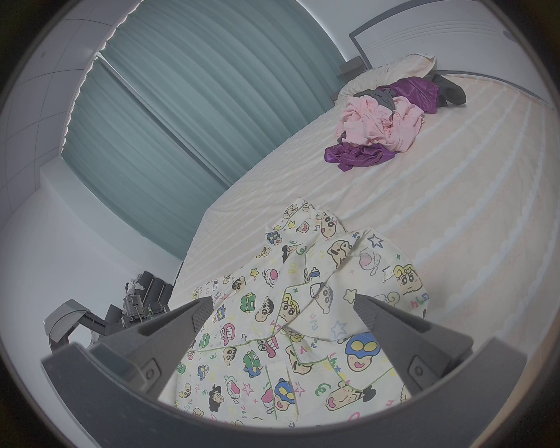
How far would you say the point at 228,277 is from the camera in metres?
0.414

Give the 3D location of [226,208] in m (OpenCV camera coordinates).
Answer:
(-0.346, -0.106, 0.945)

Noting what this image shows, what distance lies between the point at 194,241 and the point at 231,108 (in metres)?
1.209

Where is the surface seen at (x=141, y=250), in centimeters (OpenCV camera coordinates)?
(-200.3, 37.4, 168.4)

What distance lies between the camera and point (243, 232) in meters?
0.557

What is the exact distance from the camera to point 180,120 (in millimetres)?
1099

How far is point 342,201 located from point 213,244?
2.007 feet

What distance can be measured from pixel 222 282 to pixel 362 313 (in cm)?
42.1

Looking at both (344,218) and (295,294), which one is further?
(344,218)

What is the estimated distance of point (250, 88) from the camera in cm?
105.4

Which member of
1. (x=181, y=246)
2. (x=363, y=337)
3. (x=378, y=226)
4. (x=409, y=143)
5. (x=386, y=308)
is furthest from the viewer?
(x=181, y=246)

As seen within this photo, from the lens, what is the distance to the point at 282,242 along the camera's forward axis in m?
0.359

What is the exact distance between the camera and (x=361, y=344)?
0.129 meters

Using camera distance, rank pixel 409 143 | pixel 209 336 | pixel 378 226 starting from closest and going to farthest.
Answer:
pixel 378 226 → pixel 409 143 → pixel 209 336

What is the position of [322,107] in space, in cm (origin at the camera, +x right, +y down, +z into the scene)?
(42.3, -117.0, 125.0)

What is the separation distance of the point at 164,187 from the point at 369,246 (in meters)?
2.042

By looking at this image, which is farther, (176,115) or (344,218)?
(176,115)

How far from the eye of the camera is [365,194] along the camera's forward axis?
0.296 meters

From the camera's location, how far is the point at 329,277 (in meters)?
0.230

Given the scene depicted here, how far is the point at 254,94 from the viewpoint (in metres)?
1.092

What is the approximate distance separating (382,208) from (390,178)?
8.8 cm

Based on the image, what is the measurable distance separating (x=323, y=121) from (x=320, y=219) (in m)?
0.857

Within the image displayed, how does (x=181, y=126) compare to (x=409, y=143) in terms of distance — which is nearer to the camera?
(x=409, y=143)
